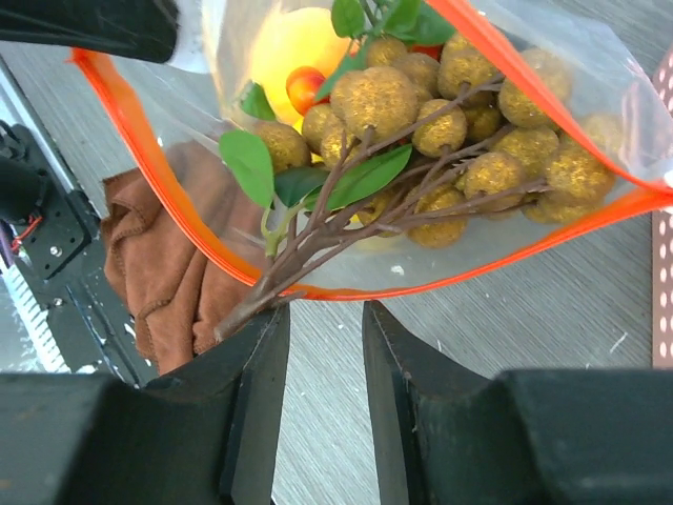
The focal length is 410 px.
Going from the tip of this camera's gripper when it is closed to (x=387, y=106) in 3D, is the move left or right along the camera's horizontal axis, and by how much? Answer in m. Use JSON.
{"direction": "right", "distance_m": 0.022}

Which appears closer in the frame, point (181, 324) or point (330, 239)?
point (330, 239)

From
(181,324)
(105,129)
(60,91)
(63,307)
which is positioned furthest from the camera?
(60,91)

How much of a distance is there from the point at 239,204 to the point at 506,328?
0.233 m

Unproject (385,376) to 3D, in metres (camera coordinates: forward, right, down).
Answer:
(0.083, 0.011, 0.024)

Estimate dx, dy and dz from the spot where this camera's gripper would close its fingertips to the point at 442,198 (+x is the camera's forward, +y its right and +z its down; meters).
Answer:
(0.002, 0.043, -0.039)

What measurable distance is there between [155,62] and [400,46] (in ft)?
0.335

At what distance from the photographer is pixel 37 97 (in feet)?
1.625

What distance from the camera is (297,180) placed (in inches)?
5.95

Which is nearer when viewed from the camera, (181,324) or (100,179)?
(181,324)

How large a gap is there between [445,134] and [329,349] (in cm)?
21.9

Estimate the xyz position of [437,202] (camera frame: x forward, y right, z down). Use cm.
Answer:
(15.2, 3.9, -2.0)

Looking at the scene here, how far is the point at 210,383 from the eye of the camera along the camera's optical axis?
7.4cm

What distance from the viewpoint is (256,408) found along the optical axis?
81 mm

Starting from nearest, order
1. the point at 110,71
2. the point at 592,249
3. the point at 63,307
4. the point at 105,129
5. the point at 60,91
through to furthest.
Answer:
the point at 110,71, the point at 592,249, the point at 63,307, the point at 105,129, the point at 60,91

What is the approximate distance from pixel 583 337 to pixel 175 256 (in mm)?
307

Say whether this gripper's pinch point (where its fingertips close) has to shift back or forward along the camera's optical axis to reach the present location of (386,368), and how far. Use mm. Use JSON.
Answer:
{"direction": "back", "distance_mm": 66}

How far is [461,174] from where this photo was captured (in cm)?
14.9

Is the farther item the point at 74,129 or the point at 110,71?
the point at 74,129

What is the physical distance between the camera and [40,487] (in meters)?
0.029

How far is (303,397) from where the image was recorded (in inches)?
12.84

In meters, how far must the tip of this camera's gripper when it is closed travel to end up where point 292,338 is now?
0.197

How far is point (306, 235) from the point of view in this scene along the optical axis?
133 millimetres

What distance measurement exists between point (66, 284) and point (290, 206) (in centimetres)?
38.0

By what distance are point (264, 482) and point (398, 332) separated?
0.047 meters

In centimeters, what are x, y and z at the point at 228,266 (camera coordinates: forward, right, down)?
(15.4, -3.8, 0.4)

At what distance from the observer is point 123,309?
0.396 m
